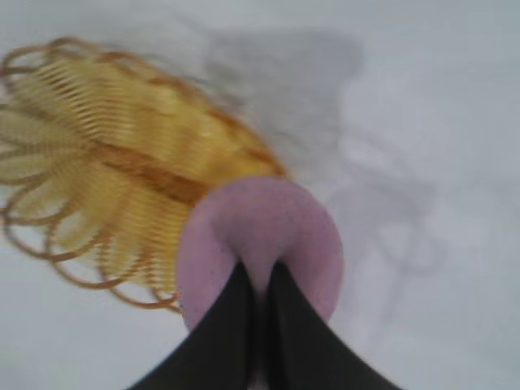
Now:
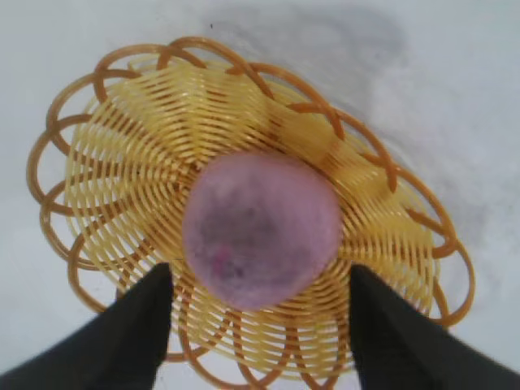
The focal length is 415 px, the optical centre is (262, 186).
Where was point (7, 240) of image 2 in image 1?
out of view
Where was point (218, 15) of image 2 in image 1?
[110, 23]
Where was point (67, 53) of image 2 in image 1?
out of view
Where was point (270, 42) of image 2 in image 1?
[152, 39]
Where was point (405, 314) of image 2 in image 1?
on the gripper
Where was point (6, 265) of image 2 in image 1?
out of view
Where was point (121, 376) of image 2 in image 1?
on the gripper
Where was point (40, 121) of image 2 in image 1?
out of view
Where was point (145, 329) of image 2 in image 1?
on the gripper
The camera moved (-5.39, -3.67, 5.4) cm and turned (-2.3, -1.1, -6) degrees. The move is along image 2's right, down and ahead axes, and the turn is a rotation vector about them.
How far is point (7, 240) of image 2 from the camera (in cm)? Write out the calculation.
In image 1: out of view, so can't triangulate
Estimated depth: about 23.4 cm
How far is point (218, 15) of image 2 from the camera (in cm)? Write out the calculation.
In image 1: (110, 23)
Lens distortion: small
With the camera's turn undone = (110, 23) rotated by (2.3, 1.1, 6) degrees = (135, -10)
Parallax in x = 135 - 218 = -83 px
Pixels from centre = 135 - 262 = -127 px
Depth = (focal length * move right - pixels from centre * move ahead) / parallax = (415 * (-5.39) - (-127) * 5.4) / (-83) = (-2236.85 - (-685.8)) / (-83) = -1551.05 / (-83) = 18.7 cm
